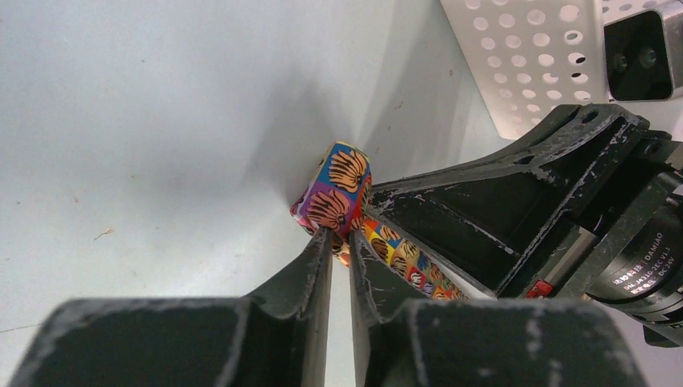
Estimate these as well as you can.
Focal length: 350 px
Assess if the point at 342,286 is at a larger distance from the camera than the point at 335,52. Write 1 for yes and 0 for no.
1
Please determine how far apart the point at 390,69 and the point at 342,286 are.
12.4 cm
How far is the point at 335,52 from the point at 8,199?
13.3 cm
The point at 390,69 is how far from the camera?
19.3 cm
For the point at 8,199 and the point at 271,145, whose distance to the camera is larger?
the point at 271,145
In the actual world, the point at 604,257 is how far from the point at 409,267?
9.1 cm
what depth is the point at 604,257 at
14.6 cm
I'm checking: the point at 409,267 further than 30 cm from the camera? Write 1 for yes and 0 for no.
0
